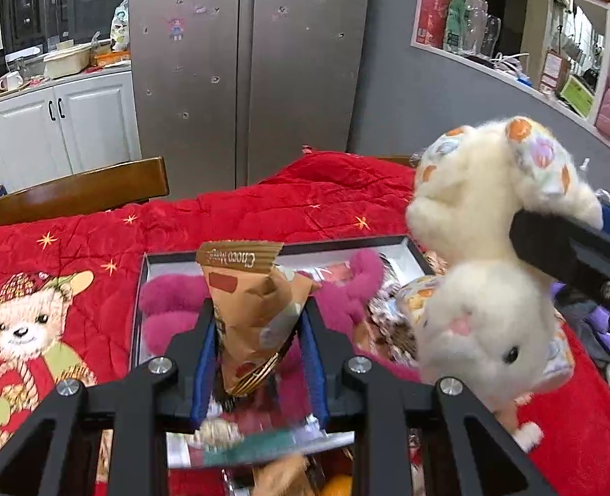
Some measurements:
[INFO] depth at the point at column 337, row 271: 349mm.
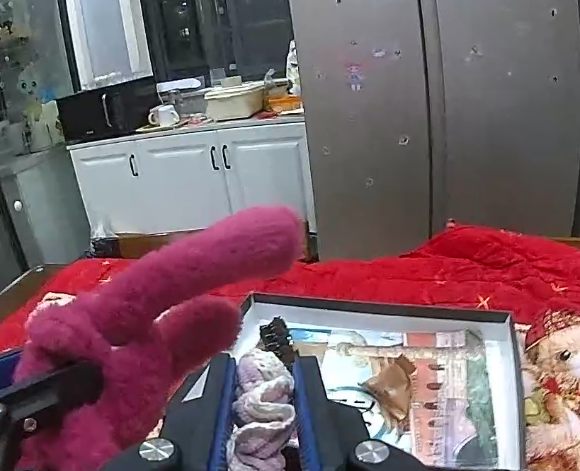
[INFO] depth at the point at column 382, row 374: 376mm.
